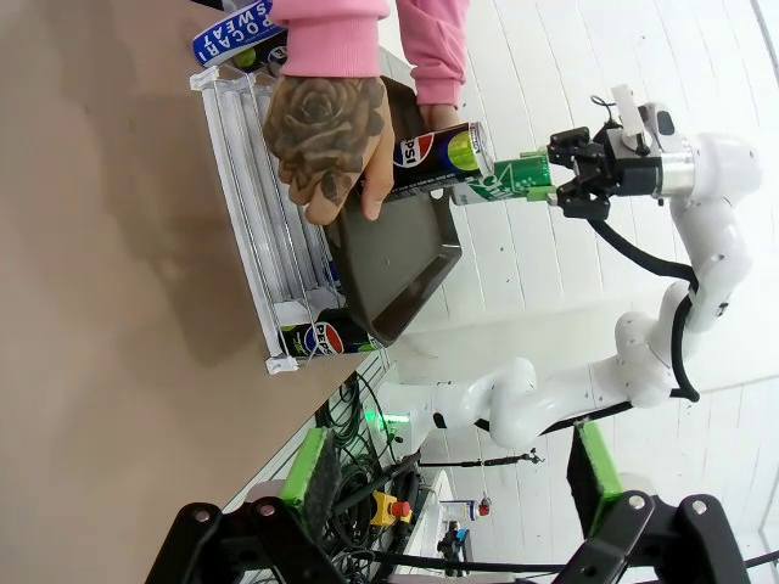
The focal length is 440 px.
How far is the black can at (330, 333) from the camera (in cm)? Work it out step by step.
Physical size ≈ 5.1 cm
Edges: (329, 309), (332, 352)
Size in the image = sqrt((332 - 329)^2 + (352 - 309)^2) = 43 px
Distance = focal length * physical size / size in the image = 440 * 5.1 / 43 = 52.2 cm
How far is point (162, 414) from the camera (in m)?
0.37
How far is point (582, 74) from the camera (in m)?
1.64
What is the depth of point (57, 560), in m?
0.23
